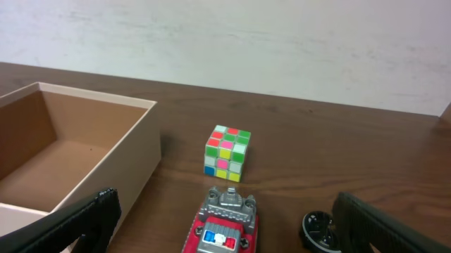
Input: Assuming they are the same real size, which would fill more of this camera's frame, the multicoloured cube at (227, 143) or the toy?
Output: the toy
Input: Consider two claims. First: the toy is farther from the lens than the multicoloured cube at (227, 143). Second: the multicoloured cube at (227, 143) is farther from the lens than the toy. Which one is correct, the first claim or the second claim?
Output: the second claim
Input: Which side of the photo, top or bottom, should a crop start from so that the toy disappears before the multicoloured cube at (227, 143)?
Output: bottom
